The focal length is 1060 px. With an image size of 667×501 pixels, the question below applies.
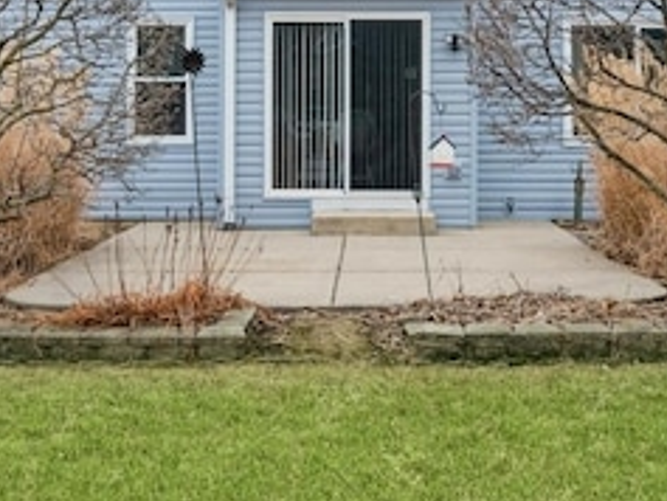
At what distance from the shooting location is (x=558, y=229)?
11.9 meters

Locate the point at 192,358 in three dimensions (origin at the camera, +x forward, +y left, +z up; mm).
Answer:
(6261, 818, -615)

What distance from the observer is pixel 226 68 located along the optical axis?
11941 mm

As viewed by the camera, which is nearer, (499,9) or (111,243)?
(499,9)

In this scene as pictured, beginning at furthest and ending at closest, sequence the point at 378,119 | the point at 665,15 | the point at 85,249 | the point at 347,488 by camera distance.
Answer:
1. the point at 378,119
2. the point at 85,249
3. the point at 665,15
4. the point at 347,488

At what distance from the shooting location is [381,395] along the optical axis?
5.61 metres

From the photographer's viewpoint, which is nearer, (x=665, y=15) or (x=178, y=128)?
(x=665, y=15)

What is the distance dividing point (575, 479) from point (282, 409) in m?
1.53

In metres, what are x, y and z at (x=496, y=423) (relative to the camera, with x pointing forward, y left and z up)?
(5.17, -0.77, -0.81)

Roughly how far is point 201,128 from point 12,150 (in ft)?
14.8

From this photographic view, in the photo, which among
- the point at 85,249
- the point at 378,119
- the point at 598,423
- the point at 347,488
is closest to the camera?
the point at 347,488

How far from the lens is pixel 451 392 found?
566 cm

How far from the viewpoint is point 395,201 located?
1202 cm

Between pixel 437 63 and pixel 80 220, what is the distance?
4.42 metres

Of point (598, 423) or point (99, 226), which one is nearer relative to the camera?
point (598, 423)

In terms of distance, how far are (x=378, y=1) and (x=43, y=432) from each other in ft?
26.2

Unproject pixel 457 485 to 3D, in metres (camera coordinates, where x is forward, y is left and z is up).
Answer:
(4.44, -0.50, -0.94)

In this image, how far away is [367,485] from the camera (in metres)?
4.43

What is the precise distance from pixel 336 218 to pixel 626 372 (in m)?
5.72

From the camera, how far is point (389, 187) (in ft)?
40.5

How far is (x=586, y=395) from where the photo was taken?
5621 millimetres

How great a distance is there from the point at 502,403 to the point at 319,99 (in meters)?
7.23

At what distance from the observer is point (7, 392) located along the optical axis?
5690 mm
